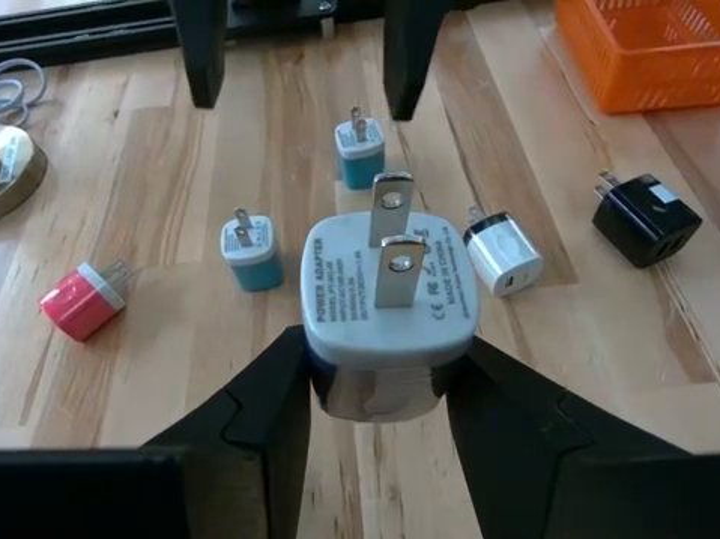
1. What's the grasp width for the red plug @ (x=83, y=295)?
About 3.4 centimeters
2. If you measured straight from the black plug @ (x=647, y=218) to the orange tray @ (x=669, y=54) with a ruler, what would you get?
About 12.1 centimeters
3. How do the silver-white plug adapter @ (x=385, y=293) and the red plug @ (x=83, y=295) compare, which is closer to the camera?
The silver-white plug adapter
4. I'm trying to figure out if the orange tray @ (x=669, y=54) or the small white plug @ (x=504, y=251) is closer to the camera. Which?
The small white plug
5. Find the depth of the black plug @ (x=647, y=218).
About 25.2 centimeters
